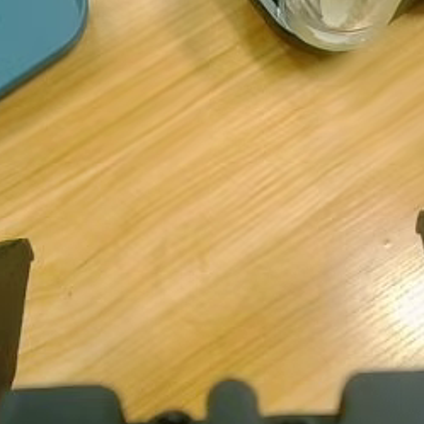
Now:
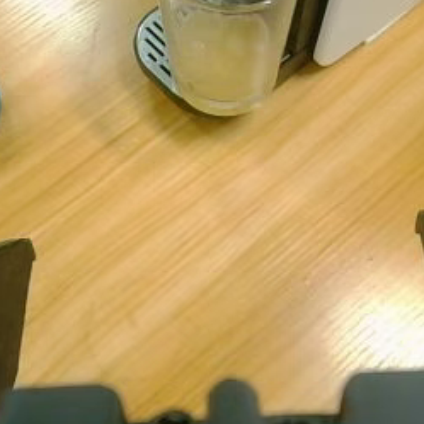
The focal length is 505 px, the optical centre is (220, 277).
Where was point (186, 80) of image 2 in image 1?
[291, 6]
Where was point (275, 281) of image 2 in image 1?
[354, 239]
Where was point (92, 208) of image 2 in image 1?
[174, 138]
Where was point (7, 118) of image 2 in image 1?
[95, 29]
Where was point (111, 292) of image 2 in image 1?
[185, 228]
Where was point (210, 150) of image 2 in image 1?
[303, 89]
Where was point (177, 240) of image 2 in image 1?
[258, 183]
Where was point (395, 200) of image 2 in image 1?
out of view
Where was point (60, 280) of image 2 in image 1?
[135, 209]
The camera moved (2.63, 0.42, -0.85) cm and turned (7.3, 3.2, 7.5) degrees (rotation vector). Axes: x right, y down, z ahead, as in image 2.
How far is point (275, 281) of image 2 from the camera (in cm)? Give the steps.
In image 1: (354, 239)
Lens distortion: small
Corrected for the turn = (354, 239) rotated by (-7.3, -3.2, -7.5) degrees = (322, 288)
Parallax in x = 322 - 275 = 47 px
Pixels from centre = 322 - 220 = 102 px
Depth = (focal length * move right - pixels from centre * move ahead) / parallax = (505 * 2.63 - 102 * (-0.85)) / 47 = (1328.15 - (-86.7)) / 47 = 1414.85 / 47 = 30.1 cm
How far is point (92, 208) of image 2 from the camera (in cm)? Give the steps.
In image 1: (174, 138)
Lens distortion: small
Corrected for the turn = (174, 138) rotated by (-7.3, -3.2, -7.5) degrees = (134, 213)
Parallax in x = 134 - 92 = 42 px
Pixels from centre = 134 - 220 = -86 px
Depth = (focal length * move right - pixels from centre * move ahead) / parallax = (505 * 2.63 - (-86) * (-0.85)) / 42 = (1328.15 - 73.1) / 42 = 1255.05 / 42 = 29.9 cm
